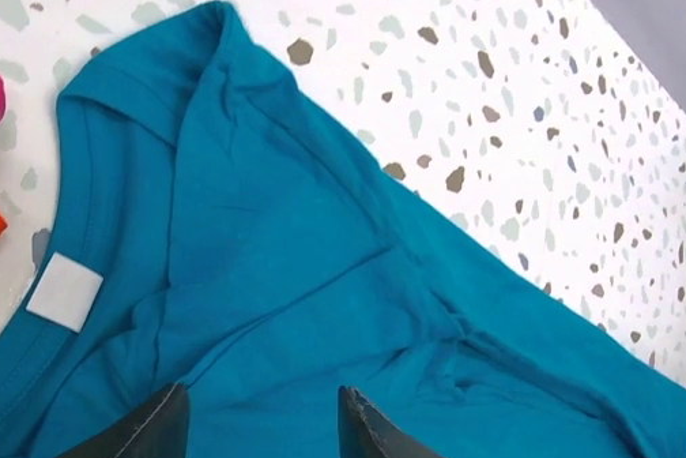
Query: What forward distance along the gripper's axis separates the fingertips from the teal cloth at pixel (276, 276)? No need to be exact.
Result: The forward distance from the fingertips along the gripper's pointing direction to the teal cloth at pixel (276, 276) is 118 millimeters.
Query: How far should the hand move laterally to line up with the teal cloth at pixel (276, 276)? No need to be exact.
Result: The sideways correction needed to align the end effector with the teal cloth at pixel (276, 276) is 2 millimeters to the right.
